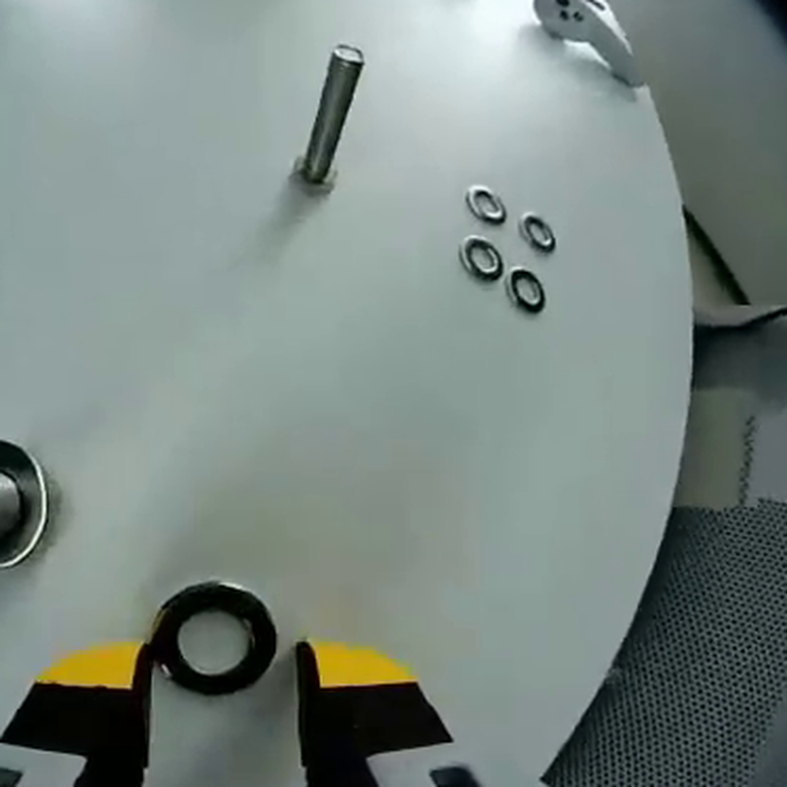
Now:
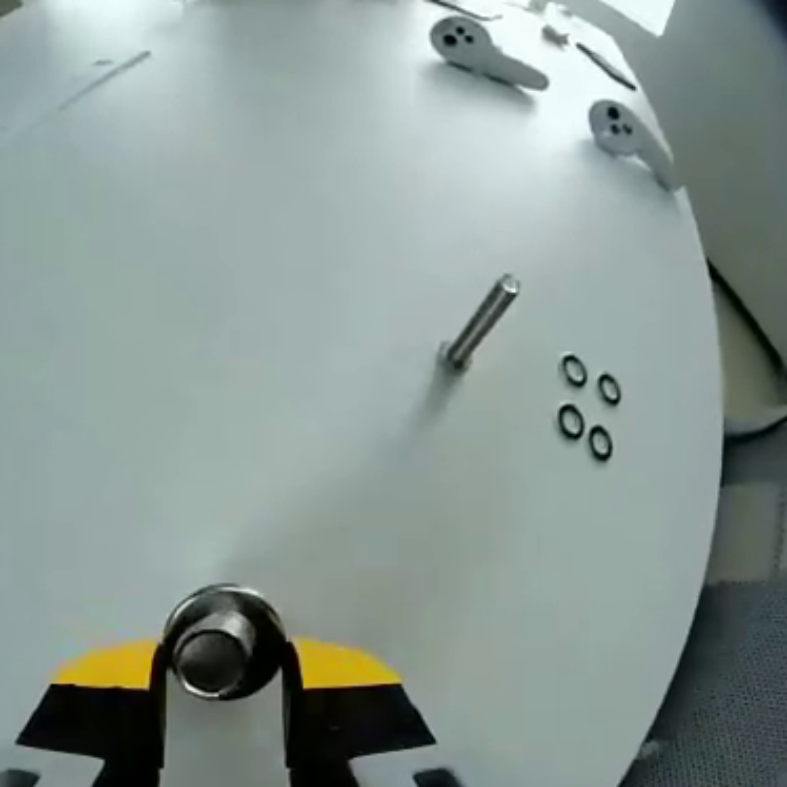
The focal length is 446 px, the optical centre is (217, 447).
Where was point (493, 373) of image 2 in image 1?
[379, 202]
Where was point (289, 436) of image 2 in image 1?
[95, 265]
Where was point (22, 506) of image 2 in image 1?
out of view
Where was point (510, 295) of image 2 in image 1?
[353, 66]
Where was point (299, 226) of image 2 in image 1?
[152, 69]
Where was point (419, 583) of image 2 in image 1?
[256, 440]
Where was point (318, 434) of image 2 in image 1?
[130, 260]
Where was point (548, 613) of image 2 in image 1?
[457, 499]
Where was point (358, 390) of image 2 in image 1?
[186, 211]
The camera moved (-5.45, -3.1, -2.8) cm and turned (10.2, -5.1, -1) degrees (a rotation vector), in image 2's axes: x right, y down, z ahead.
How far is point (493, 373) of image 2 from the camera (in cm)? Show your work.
In image 1: (379, 202)
Lens distortion: too large to triangulate
Depth by eye ≈ 17.2 cm
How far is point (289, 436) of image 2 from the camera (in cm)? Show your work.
In image 1: (95, 265)
Lens distortion: too large to triangulate
Depth by eye ≈ 17.2 cm
